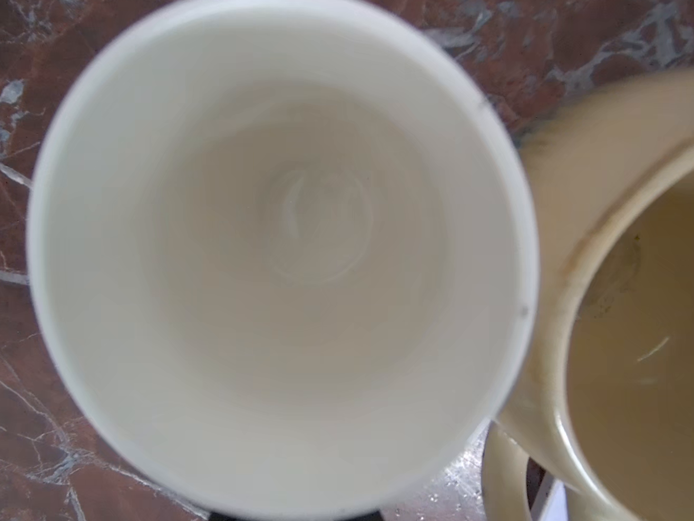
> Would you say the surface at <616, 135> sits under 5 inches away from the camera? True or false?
True
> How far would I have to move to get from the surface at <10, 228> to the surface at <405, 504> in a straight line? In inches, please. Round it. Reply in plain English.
The estimated distance from the surface at <405, 504> to the surface at <10, 228> is 9 inches.
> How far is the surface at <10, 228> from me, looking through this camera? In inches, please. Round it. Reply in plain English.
From the viewpoint of this photo, the surface at <10, 228> is 6 inches away.
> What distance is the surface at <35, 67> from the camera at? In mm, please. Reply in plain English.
Along the camera's viewing axis, the surface at <35, 67> is 141 millimetres out.
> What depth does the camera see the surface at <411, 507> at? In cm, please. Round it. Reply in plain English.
The surface at <411, 507> appears at a camera distance of 18 centimetres.
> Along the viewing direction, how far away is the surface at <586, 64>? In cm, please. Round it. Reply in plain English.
From the lens, the surface at <586, 64> is about 15 centimetres away.
